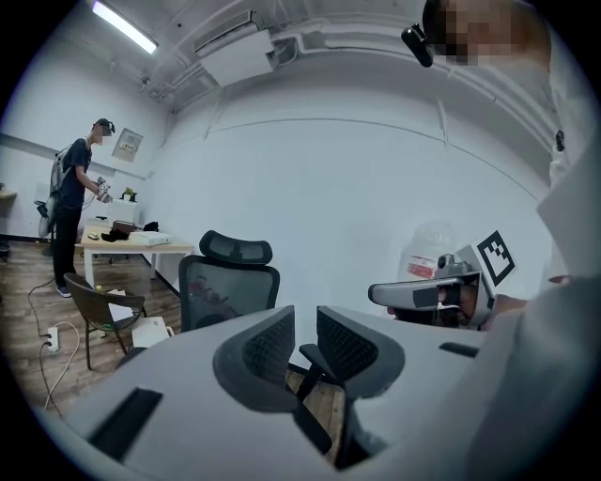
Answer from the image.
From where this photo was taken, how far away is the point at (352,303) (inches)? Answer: 34.4 inches
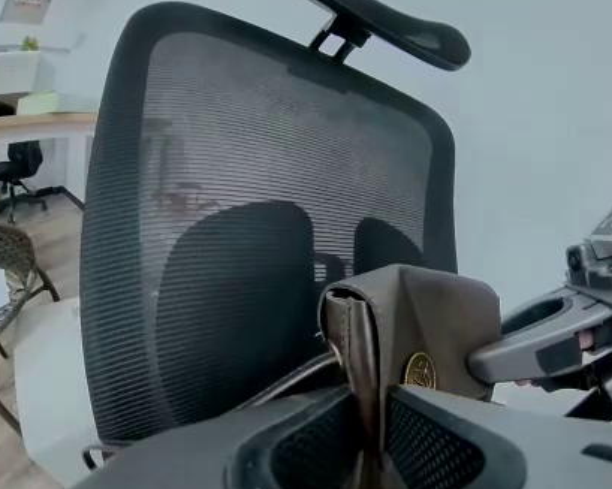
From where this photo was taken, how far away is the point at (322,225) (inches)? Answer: 9.2 inches
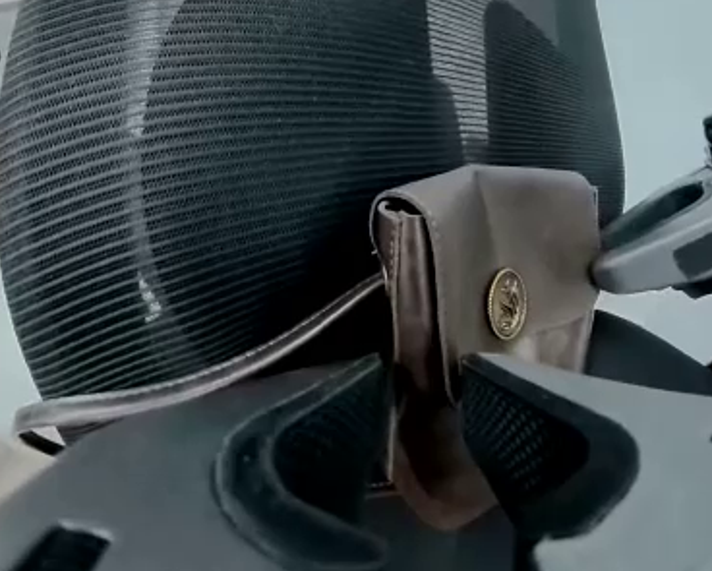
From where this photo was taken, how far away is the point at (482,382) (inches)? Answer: 3.3 inches
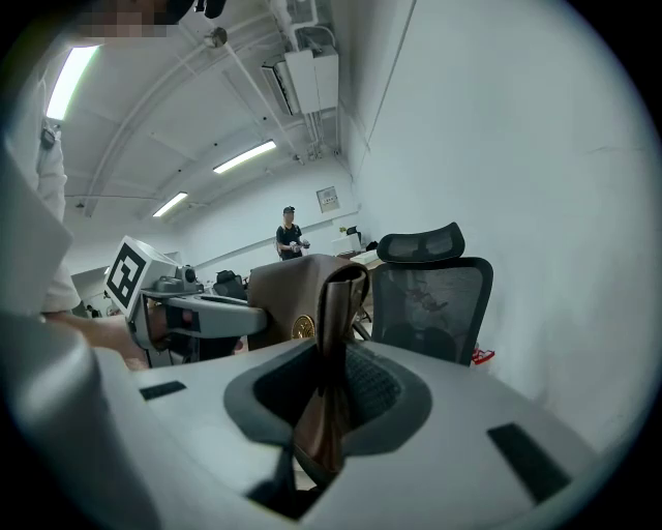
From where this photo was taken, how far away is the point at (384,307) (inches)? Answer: 27.3 inches
